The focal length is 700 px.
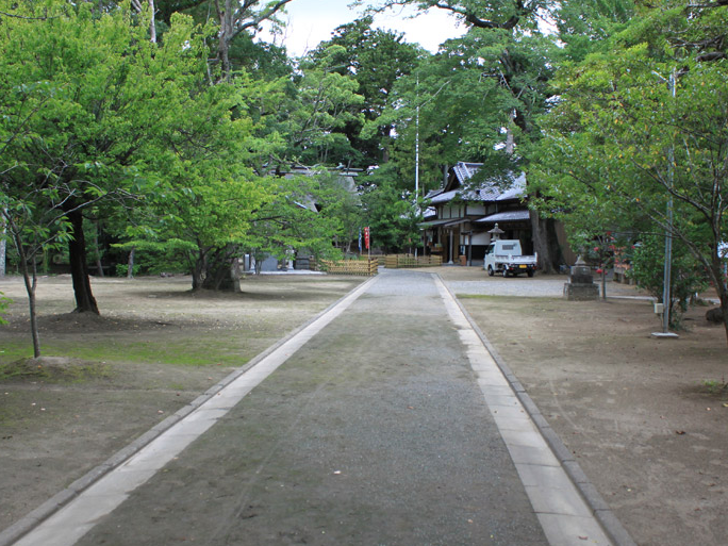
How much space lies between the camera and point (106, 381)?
8.81 metres

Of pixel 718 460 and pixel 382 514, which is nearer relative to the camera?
pixel 382 514

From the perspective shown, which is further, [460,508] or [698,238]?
[698,238]

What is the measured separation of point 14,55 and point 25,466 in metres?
9.41

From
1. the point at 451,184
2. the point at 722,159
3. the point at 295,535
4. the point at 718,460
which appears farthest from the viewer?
the point at 451,184

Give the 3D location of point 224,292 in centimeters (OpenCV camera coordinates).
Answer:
(-504, 70, 2523)

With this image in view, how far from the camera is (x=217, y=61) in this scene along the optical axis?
3107 centimetres

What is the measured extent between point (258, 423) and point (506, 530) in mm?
3223

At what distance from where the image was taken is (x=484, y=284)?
32.4 meters

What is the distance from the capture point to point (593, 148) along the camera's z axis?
11.8 m

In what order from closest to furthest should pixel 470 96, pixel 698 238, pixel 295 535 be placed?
pixel 295 535 < pixel 698 238 < pixel 470 96

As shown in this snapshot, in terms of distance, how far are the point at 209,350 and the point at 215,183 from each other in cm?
423

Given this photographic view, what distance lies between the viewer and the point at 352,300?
75.7 feet

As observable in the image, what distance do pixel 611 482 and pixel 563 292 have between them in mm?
21445

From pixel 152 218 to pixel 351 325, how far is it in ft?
17.0

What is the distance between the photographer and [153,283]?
3121 centimetres

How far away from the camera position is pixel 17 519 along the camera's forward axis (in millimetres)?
4406

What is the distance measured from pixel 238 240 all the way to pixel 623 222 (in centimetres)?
1032

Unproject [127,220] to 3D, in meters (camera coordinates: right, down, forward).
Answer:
(-4.84, -1.06, 14.37)

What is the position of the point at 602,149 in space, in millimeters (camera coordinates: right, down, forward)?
(3995, -2059, 11700)

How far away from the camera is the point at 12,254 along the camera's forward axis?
3294cm

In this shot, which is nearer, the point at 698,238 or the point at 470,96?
the point at 698,238

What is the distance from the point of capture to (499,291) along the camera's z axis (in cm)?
2797
